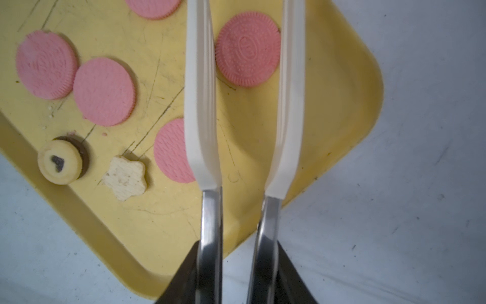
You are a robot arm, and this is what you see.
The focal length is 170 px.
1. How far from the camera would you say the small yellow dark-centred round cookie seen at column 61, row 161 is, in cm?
12.1 cm
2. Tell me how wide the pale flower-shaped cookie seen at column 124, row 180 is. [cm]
2.9 cm
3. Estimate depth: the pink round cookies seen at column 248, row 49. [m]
0.112 m
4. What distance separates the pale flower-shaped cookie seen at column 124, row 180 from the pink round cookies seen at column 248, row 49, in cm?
12.1 cm
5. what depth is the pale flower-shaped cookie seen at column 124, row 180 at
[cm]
12.2 cm
